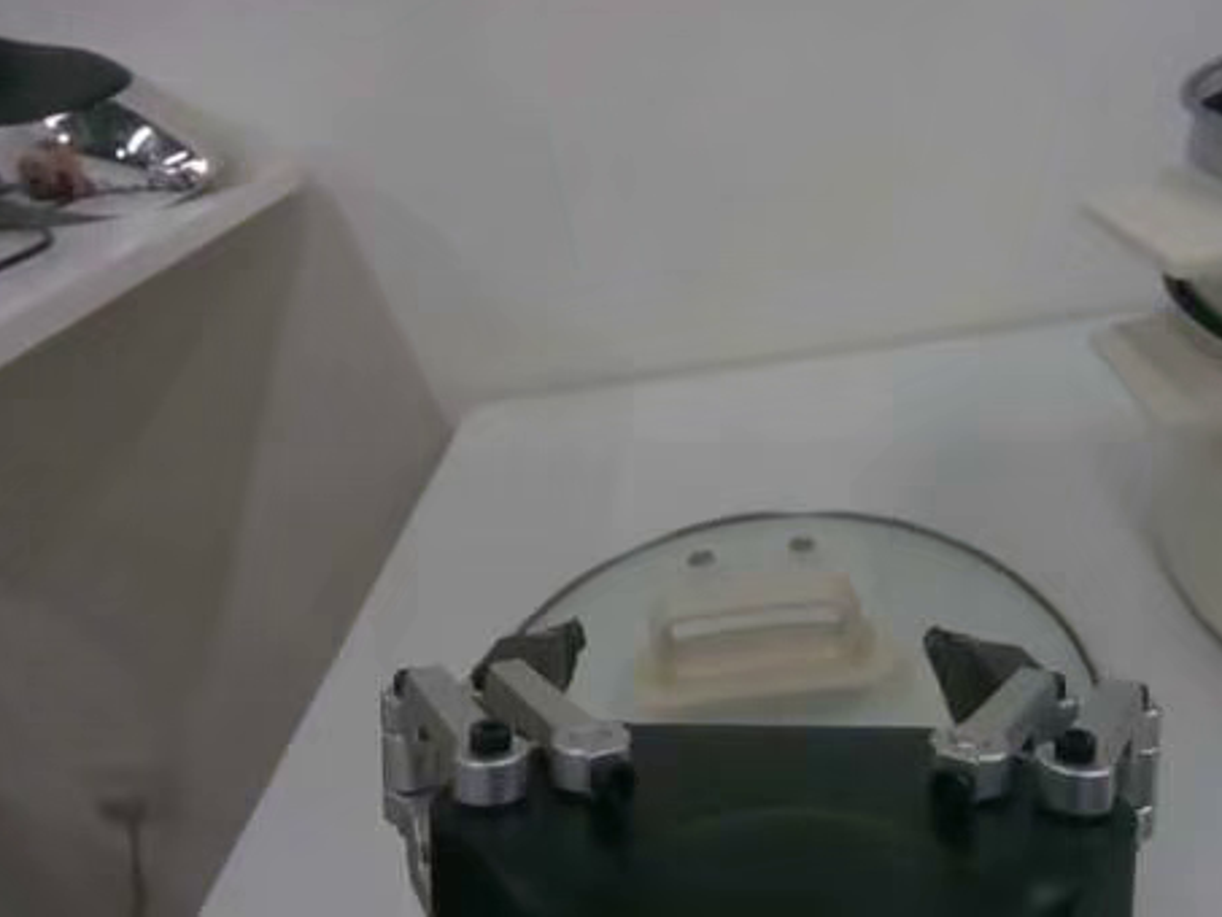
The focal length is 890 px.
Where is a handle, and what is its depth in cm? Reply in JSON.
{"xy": [1209, 233], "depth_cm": 28.2}
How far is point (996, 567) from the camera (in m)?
0.440
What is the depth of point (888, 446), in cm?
56.2
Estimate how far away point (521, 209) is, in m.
0.641
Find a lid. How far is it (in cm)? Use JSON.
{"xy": [759, 618], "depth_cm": 38.8}
